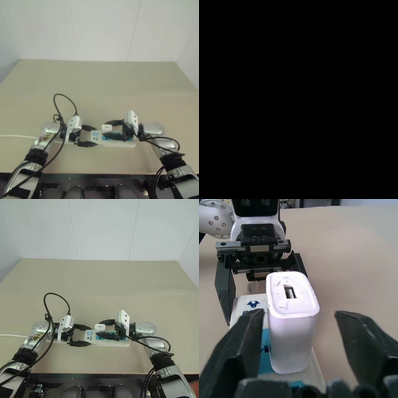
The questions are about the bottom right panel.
What's the distance to pixel (210, 206) from the camera position in cm?
Answer: about 21.6 centimeters
What's the distance to the white charger at pixel (292, 323) from the camera position in cm?
Answer: about 8.6 centimeters
What's the distance to pixel (277, 320) from the camera position in cm?
Answer: about 8.4 centimeters
What's the distance to pixel (292, 285) from the camera position in cm?
Answer: about 10.5 centimeters
